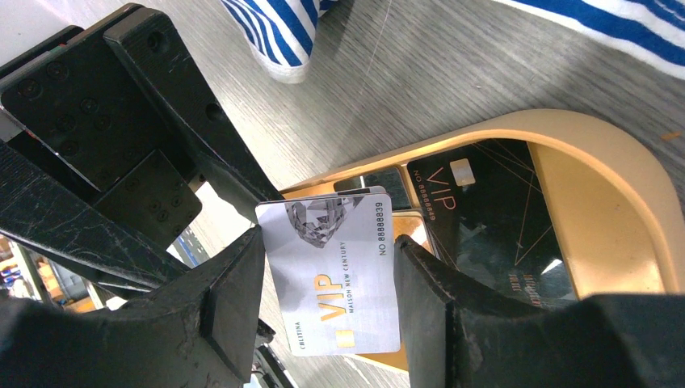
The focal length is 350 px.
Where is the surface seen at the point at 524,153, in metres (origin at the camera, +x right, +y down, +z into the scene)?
(0.067, -0.016, 0.126)

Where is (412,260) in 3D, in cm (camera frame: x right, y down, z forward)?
(2.4, 2.0, 11.2)

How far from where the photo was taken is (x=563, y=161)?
0.390 feet

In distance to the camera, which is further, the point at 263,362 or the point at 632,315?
the point at 263,362

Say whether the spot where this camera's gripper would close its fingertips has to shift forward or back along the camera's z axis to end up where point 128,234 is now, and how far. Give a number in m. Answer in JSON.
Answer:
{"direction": "back", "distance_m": 0.024}

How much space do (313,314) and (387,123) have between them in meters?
0.10

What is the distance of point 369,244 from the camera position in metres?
0.14

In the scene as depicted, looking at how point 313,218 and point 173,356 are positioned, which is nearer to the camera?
point 173,356

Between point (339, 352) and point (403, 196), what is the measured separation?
83mm

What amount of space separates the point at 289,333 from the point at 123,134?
113 millimetres

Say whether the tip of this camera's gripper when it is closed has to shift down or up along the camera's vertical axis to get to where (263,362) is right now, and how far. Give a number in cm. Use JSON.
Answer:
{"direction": "down", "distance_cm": 18.4}

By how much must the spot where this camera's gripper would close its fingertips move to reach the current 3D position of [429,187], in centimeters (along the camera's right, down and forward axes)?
(4.5, -2.3, 1.0)

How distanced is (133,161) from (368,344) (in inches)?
5.30

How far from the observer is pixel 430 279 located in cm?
9.4

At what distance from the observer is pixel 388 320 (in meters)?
0.16

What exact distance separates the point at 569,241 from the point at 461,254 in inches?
1.78

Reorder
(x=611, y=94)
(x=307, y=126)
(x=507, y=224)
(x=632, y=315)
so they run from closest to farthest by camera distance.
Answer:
(x=632, y=315) → (x=611, y=94) → (x=507, y=224) → (x=307, y=126)

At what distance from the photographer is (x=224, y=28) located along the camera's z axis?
24.7cm

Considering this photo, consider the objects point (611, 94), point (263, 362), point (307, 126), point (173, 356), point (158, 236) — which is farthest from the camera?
point (263, 362)

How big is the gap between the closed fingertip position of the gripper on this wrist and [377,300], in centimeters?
3.4

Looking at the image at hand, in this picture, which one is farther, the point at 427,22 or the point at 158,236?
the point at 158,236

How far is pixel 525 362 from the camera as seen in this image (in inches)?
2.03

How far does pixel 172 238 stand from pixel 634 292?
0.648ft

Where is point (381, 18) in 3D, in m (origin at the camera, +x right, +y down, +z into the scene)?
(0.019, -0.081, 0.155)

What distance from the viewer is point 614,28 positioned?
95 millimetres

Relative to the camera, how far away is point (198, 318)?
0.07 m

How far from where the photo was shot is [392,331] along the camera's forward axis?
163 millimetres
